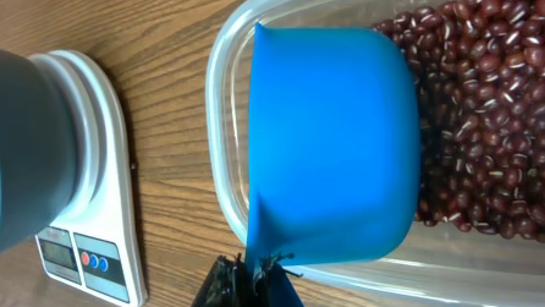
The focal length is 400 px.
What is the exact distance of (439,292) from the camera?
0.19 m

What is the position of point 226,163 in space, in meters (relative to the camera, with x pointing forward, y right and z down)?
(0.176, -0.020, 0.004)

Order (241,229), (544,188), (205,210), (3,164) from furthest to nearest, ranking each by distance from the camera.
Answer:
1. (205,210)
2. (3,164)
3. (241,229)
4. (544,188)

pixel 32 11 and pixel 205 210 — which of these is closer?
pixel 205 210

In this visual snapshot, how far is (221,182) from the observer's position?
0.578 ft

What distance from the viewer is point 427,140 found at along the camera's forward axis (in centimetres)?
15.9

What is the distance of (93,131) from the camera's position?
296mm

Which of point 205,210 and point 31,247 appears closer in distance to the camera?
point 205,210

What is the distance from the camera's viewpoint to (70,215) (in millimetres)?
334

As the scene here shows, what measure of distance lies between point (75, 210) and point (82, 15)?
171 millimetres

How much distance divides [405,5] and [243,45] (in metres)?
0.07

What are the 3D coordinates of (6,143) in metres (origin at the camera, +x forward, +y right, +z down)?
(0.238, -0.164, -0.006)

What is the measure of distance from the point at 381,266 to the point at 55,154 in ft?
0.74

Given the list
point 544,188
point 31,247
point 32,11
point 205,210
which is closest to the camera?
point 544,188

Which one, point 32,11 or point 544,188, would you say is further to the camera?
point 32,11

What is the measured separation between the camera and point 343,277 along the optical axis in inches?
8.40

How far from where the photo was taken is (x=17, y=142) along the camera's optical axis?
24.5 centimetres

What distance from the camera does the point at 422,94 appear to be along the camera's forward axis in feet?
0.52

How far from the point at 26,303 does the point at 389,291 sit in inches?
18.22

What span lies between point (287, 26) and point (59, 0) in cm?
29.9

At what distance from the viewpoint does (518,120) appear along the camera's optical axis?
13.9 cm

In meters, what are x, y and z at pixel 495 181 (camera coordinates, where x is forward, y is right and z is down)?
(0.149, 0.082, 0.010)
